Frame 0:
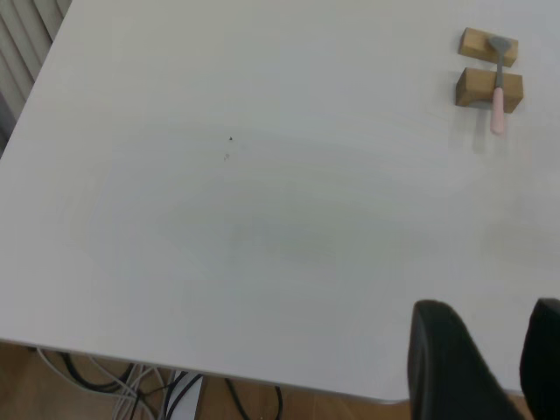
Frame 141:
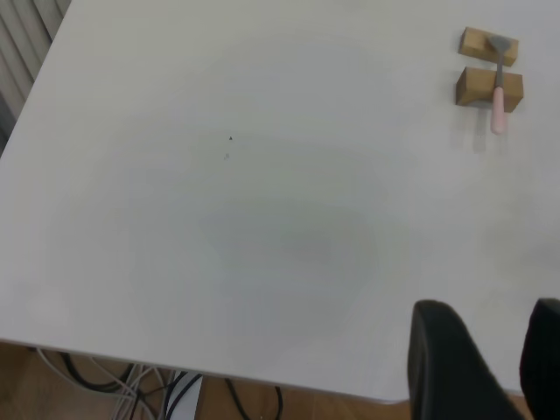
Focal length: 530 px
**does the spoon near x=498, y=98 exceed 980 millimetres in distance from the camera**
no

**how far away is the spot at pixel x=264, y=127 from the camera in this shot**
about 565 millimetres

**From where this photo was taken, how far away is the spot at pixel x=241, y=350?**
about 463 millimetres

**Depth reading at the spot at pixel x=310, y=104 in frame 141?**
about 580 millimetres

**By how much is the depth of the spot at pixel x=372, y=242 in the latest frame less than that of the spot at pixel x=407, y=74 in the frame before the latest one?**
93 millimetres

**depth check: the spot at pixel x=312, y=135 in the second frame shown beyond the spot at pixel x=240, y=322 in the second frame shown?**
yes

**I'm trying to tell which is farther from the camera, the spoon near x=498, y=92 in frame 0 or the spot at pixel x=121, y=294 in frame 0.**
the spoon near x=498, y=92 in frame 0

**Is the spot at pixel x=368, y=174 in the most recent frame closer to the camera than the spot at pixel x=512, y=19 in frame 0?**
yes

